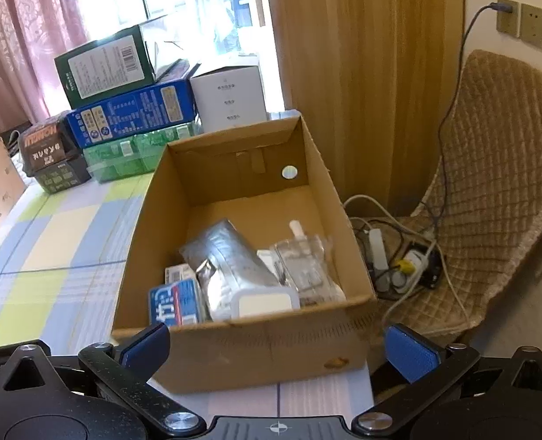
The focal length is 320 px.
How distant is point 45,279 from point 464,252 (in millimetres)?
904

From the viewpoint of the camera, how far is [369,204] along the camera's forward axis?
988 mm

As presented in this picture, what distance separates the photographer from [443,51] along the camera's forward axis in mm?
687

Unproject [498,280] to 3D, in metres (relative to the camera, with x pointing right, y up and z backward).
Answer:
(0.468, -0.116, -0.557)

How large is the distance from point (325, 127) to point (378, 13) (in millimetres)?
331

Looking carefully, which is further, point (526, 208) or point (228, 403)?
point (526, 208)

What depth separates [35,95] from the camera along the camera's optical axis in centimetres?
132.9

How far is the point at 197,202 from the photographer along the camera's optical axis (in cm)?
54.2

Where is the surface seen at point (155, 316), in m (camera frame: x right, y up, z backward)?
(-0.109, -0.089, -0.289)

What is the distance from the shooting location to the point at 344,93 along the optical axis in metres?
0.770

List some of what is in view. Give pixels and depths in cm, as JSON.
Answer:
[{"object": "quilted tan cushion", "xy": [512, 189], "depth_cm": 52.0}, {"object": "cardboard box", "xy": [235, 352], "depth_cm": 24.8}]

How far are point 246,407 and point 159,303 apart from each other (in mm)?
134

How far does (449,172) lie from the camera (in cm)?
75.5

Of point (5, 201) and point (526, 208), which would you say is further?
point (5, 201)

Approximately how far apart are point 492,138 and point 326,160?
449 mm

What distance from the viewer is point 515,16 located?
43.8 centimetres

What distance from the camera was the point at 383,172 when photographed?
929mm
